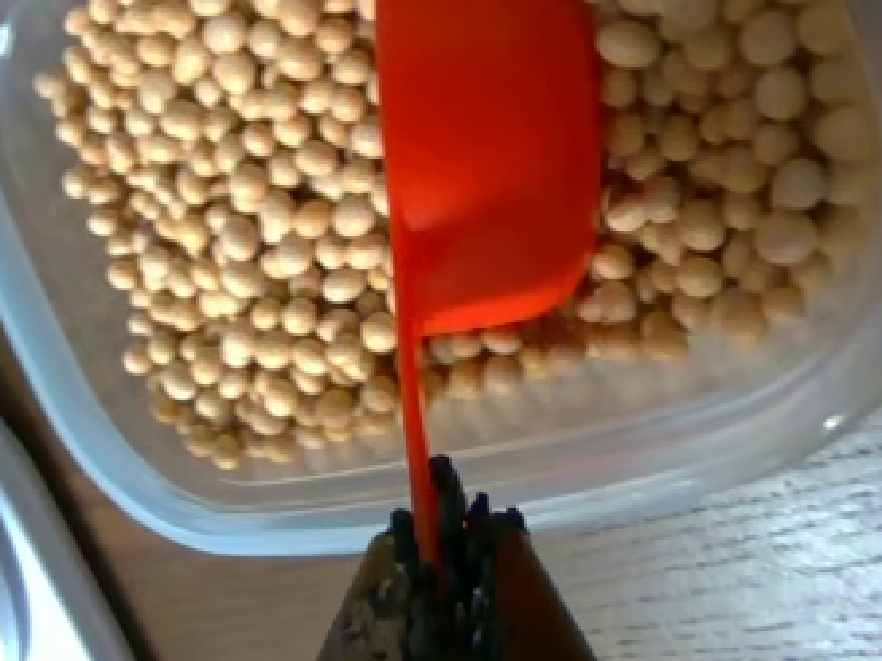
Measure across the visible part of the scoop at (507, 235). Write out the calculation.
Physical size ≈ 2.6 cm
Endpoints: (395, 243), (593, 229)
Size in pixels = √((593 − 395)² + (243 − 229)²) = 198 px
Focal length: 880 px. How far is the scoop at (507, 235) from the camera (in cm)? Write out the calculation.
Depth = focal length × physical size ÷ size in pixels = 880 × 2.6 ÷ 198 = 11.6 cm
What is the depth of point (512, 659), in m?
0.065
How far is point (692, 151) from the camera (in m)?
0.113
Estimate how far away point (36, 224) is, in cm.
16.8
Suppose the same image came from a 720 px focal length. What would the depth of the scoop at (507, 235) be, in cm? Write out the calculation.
Depth = focal length × physical size ÷ size in pixels = 720 × 2.6 ÷ 198 = 9.5 cm
